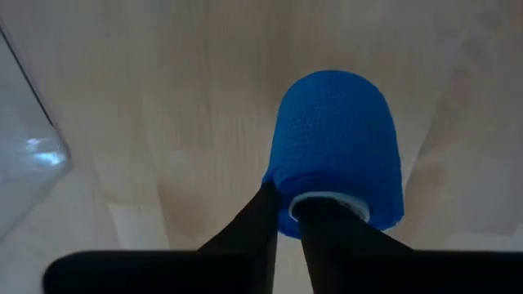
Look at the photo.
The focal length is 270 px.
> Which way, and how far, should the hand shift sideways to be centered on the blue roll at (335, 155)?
Right 0.5 in
